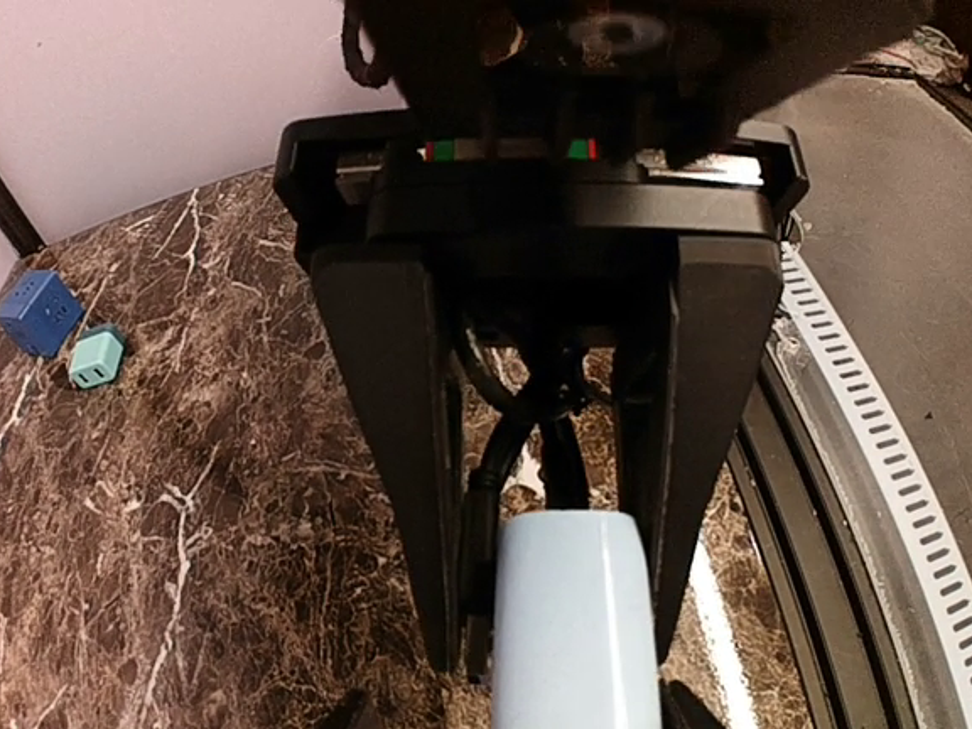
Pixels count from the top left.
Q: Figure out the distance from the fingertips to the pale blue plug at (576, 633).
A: 2.3 centimetres
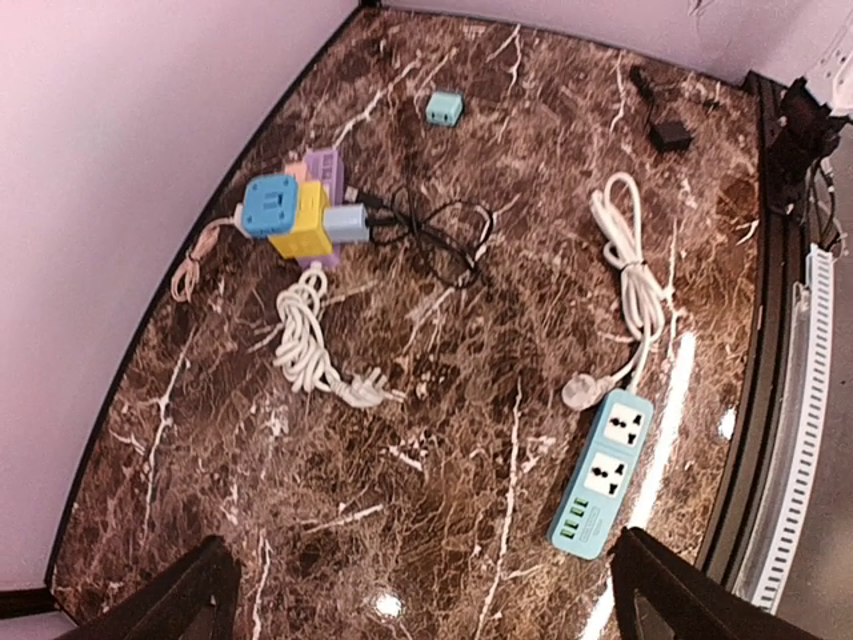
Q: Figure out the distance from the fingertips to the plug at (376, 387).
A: 35.7 centimetres
